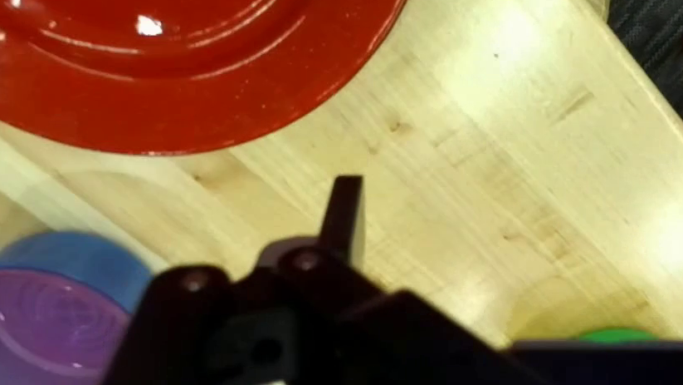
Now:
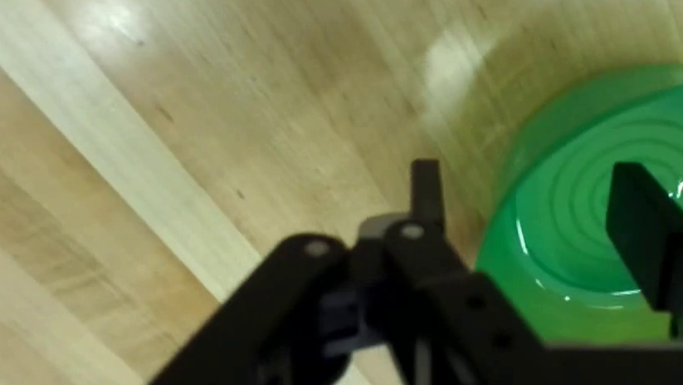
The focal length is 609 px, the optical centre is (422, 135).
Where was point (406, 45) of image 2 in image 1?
hidden
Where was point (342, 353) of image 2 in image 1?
on the gripper
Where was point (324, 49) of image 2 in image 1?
hidden
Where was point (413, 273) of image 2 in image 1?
on the gripper
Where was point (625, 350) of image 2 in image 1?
on the gripper
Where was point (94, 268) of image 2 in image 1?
out of view
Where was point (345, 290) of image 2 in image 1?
on the gripper
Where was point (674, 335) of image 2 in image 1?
on the gripper
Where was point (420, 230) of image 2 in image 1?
on the gripper
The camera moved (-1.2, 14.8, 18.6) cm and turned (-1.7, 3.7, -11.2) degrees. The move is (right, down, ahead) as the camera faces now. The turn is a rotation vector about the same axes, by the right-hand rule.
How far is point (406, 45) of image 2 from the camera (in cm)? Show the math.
In image 1: hidden, so can't triangulate
Estimated depth ≈ 18.9 cm
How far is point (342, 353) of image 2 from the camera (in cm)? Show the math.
In image 1: it moves with the camera, so can't triangulate
Estimated depth ≈ 11.7 cm
